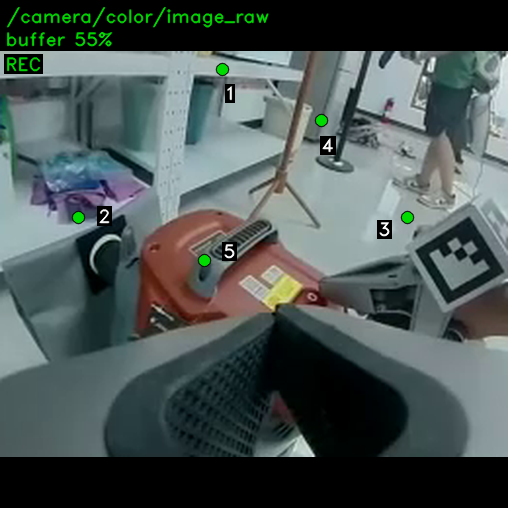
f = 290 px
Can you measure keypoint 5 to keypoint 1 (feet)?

approx 2.7 feet

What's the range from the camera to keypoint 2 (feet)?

Roughly 2.4 feet from the viewpoint.

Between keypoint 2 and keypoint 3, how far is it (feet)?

Close to 5.2 feet.

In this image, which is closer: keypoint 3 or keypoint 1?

Looks like keypoint 1.

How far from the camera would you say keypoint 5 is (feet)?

Somewhere near 1.0 feet.

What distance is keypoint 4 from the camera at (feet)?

About 7.3 feet from the camera.

